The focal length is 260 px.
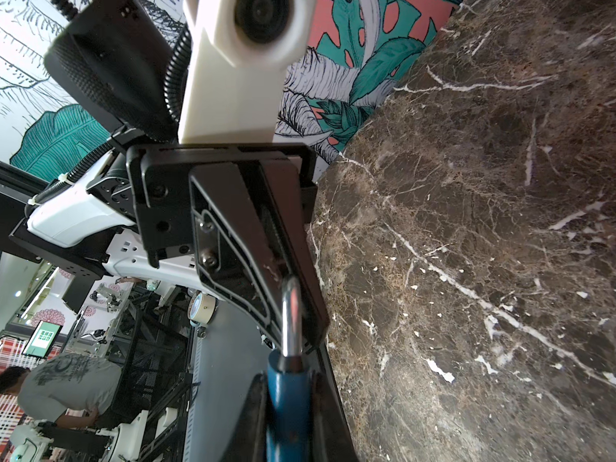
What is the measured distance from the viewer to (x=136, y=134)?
0.576 ft

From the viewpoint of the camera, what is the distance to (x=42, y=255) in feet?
1.021

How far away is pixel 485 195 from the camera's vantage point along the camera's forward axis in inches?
13.10

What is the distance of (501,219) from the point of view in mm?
309

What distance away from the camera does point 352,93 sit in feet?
2.037

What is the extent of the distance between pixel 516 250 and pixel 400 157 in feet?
0.777

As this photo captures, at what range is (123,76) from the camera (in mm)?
145

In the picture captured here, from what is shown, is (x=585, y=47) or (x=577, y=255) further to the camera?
(x=585, y=47)

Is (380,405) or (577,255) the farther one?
(380,405)

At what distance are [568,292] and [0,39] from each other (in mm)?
870

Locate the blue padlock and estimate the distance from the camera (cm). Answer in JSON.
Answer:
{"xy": [288, 403], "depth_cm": 7.0}

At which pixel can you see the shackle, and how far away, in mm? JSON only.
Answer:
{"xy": [290, 316], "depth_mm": 83}

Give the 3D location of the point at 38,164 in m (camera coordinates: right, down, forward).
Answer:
(-0.614, -0.143, 0.539)

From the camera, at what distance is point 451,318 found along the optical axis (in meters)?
0.299

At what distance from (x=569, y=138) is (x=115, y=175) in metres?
0.444

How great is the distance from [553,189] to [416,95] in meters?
0.300

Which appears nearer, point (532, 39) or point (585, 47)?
point (585, 47)

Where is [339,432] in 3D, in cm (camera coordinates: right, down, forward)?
(0.8, 4.7, 6.3)

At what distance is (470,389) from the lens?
0.849ft
